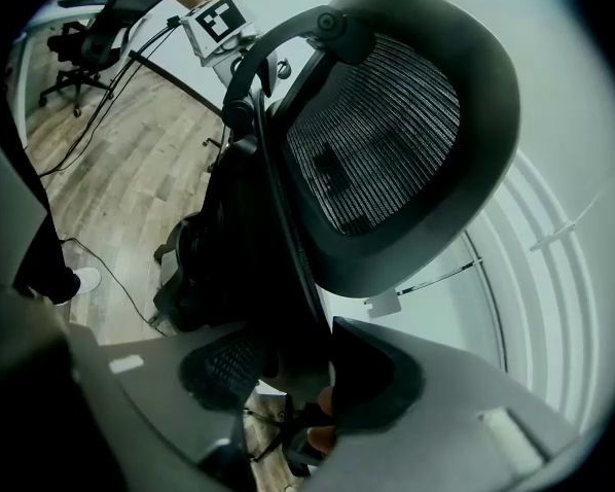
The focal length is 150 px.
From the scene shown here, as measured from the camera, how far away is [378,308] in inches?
40.69

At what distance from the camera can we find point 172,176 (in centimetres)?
95.6

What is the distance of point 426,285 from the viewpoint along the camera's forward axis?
1113 mm

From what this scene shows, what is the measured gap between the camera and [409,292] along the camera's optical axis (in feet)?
3.865

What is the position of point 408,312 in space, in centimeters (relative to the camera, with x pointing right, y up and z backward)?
(85.4, -55.8, -112.8)

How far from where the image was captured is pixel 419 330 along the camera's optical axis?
3.381 ft

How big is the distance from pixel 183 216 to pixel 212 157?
2.857 ft

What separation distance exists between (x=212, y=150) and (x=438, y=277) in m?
2.564

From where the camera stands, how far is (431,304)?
1.045 meters

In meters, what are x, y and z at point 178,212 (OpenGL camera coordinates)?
(-0.945, 0.246, -0.932)

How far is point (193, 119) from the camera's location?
4.297ft

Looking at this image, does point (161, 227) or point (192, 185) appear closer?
point (161, 227)

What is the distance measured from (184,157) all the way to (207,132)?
2.217ft

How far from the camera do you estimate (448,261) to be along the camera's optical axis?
3.443 ft

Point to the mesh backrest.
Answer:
[387, 140]

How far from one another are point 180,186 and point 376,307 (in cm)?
178.9
